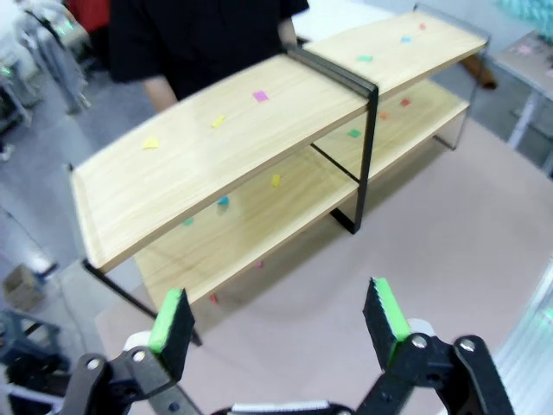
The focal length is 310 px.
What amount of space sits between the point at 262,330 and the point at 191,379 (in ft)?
0.562

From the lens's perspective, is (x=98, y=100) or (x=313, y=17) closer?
(x=313, y=17)

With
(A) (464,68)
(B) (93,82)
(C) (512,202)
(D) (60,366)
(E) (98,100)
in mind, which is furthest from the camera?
(B) (93,82)

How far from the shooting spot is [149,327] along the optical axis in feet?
1.950

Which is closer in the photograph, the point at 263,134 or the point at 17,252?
the point at 263,134

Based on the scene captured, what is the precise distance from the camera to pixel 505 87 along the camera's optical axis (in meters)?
2.198

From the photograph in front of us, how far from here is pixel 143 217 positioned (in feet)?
1.080

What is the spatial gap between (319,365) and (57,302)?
1.924 m

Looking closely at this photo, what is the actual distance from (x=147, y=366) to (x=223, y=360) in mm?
518

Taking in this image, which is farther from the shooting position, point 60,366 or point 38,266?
point 38,266

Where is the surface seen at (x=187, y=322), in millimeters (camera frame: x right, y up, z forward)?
(-40, -50, 131)

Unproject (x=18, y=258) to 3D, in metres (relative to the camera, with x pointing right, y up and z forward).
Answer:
(-2.100, -0.374, 1.916)

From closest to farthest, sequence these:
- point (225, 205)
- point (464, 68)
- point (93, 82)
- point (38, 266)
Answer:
1. point (225, 205)
2. point (38, 266)
3. point (464, 68)
4. point (93, 82)

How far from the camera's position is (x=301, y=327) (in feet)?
1.861

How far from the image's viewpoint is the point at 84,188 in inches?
14.72

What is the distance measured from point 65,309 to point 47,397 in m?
0.623

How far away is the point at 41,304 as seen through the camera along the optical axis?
1.653 m

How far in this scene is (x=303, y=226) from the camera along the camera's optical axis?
0.509 metres

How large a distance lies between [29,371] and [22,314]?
1.257 ft

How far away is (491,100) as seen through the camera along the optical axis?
2102 millimetres

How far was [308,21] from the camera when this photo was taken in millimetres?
1372

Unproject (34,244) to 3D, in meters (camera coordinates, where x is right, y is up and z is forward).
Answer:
(-1.921, -0.255, 1.963)

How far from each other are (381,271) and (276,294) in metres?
0.218
